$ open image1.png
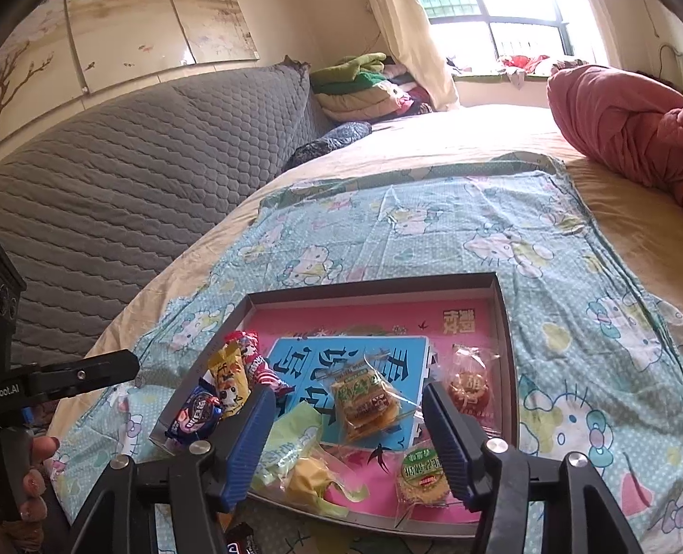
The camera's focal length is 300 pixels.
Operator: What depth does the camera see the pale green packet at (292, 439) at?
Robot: 0.185m.
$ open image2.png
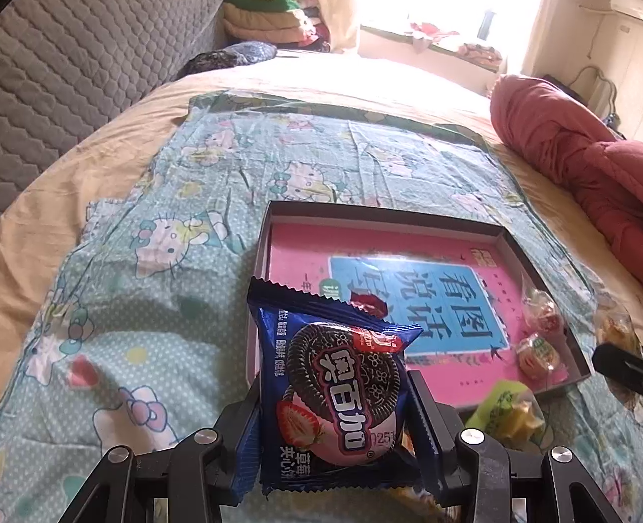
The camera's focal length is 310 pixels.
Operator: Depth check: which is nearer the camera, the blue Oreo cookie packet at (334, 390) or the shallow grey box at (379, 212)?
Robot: The blue Oreo cookie packet.
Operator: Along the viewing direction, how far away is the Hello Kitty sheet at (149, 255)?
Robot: 0.262m.
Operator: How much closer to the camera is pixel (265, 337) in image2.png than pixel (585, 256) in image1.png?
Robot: 0.164m.
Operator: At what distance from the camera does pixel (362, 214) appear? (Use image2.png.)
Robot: 0.333m.
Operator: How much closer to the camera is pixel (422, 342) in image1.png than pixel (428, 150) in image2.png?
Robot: 0.311m.
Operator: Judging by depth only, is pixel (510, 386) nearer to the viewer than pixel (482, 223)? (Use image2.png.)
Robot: Yes.
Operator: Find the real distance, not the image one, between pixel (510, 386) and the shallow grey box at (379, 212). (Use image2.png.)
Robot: 0.226m.
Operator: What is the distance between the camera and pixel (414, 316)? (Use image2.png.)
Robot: 0.260m.
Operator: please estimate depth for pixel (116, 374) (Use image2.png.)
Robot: 0.169m.
